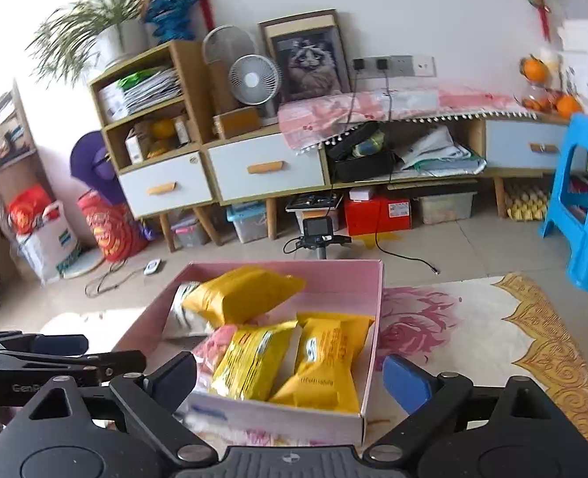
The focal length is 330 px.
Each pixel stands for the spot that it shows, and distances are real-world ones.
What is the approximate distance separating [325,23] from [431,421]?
1260mm

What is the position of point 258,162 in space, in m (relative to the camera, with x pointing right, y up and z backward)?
(-0.116, 0.251, -1.044)

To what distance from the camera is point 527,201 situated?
103.6cm

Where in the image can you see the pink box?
(372, 302)

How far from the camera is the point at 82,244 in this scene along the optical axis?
5.248 ft

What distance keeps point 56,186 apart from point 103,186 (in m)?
0.63

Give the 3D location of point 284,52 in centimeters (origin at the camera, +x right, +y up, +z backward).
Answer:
(-3.2, 69.9, -107.5)

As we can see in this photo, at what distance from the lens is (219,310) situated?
11.00 inches

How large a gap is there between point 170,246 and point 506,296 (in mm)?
1240

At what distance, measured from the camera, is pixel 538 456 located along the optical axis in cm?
3.9

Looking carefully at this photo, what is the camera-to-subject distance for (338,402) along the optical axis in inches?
8.25

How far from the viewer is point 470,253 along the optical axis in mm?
910

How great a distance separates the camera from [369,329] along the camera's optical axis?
281 millimetres

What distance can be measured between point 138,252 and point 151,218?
0.670 ft

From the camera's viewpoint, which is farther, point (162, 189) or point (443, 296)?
point (162, 189)

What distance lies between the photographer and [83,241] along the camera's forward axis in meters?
1.59

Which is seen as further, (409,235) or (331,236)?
(409,235)
